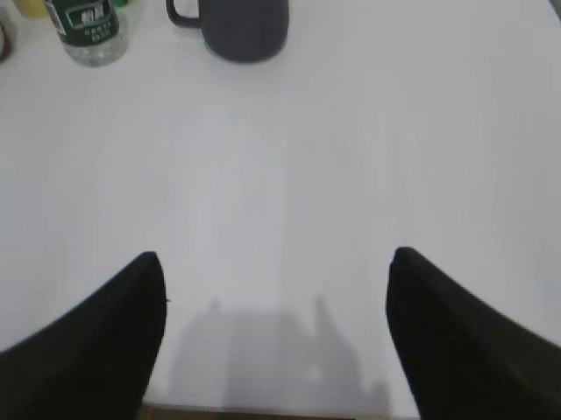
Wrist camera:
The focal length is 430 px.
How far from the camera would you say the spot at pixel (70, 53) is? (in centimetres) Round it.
Approximately 40 centimetres
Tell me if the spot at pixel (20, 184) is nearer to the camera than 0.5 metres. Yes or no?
Yes
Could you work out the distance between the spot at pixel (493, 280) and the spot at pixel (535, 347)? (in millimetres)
Approximately 249 millimetres
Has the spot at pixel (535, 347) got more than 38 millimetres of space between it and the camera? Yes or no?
Yes
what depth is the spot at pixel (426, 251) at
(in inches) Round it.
Approximately 12 inches
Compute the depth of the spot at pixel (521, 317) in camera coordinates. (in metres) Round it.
Approximately 0.28 metres
